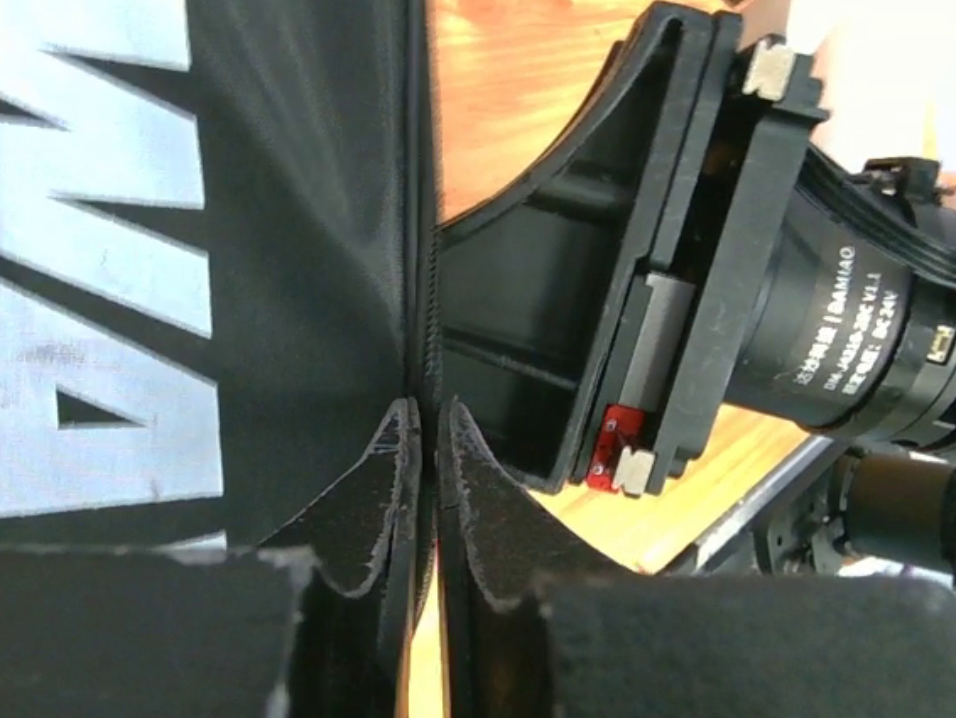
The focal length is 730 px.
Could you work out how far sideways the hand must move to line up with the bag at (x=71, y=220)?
Something like 0.084 m to the left.
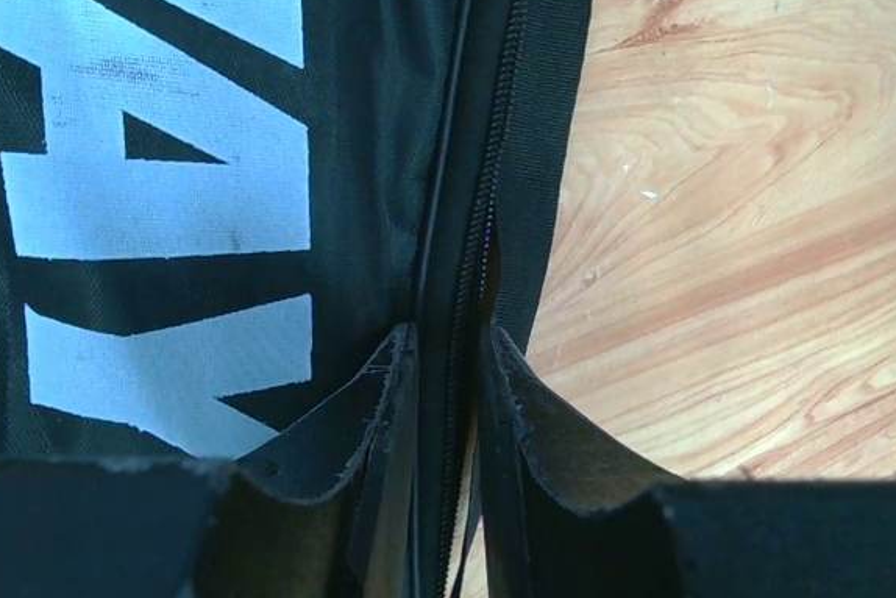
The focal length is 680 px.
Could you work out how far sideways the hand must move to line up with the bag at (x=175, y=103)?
Something like 0.052 m to the left.
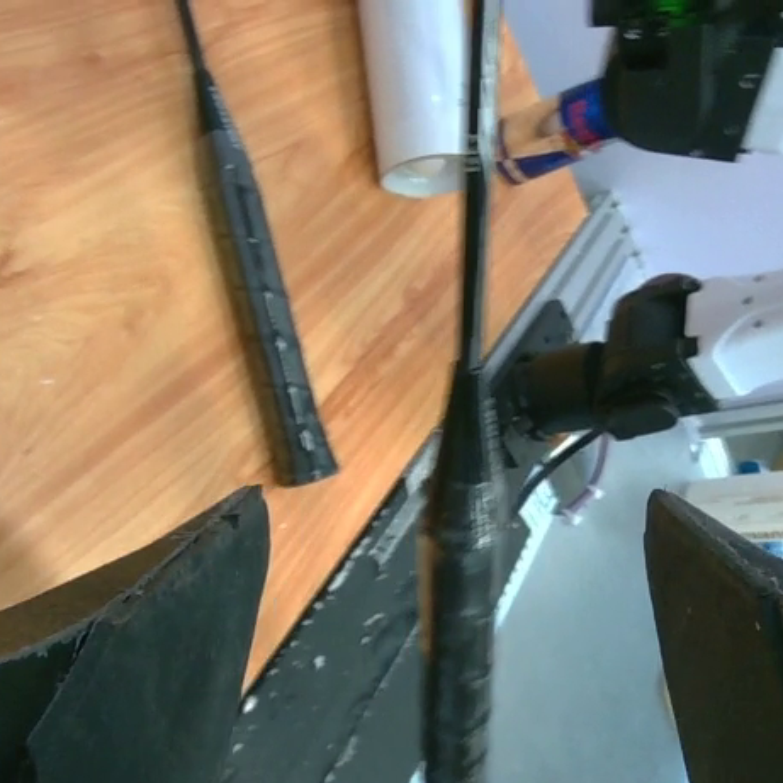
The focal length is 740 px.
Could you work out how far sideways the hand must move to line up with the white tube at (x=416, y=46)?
Something like 0.028 m to the left.
